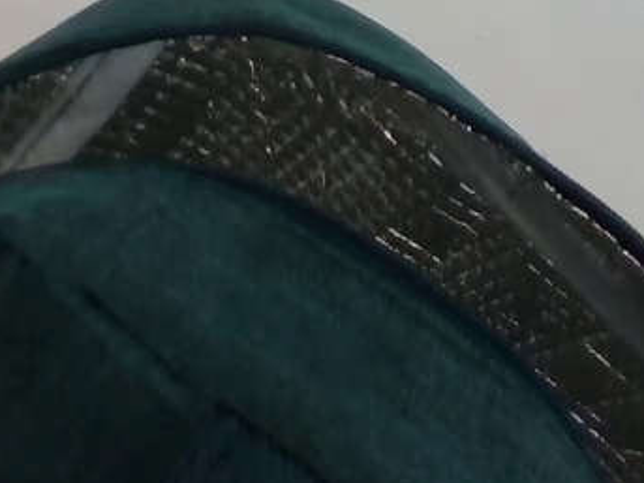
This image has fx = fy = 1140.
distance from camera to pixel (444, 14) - 66.9 centimeters
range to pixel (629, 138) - 72.8 centimeters
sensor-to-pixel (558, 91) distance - 70.4 centimeters
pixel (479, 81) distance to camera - 65.2 centimeters
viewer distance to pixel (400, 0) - 64.6 centimeters
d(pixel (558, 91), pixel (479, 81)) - 7.5 centimeters
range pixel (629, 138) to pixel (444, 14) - 15.1 centimeters
